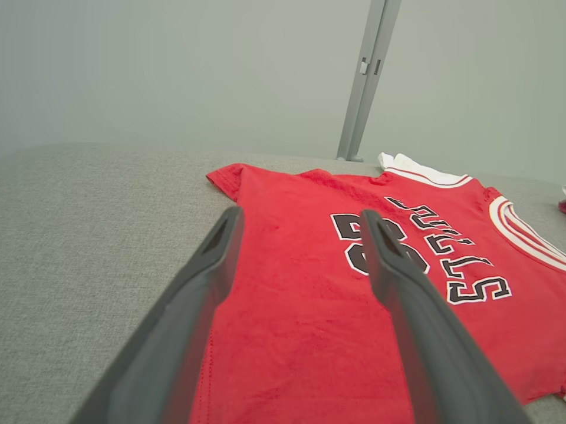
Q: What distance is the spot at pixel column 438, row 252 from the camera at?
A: The camera is 29.3 centimeters from the spot at pixel column 438, row 252.
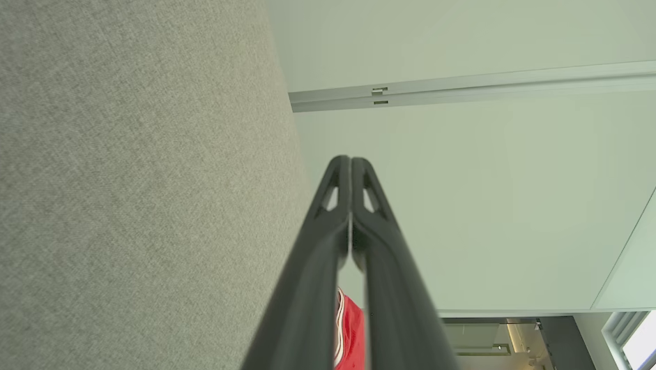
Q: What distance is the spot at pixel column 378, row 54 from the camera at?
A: The camera is 71.8 centimeters from the spot at pixel column 378, row 54.
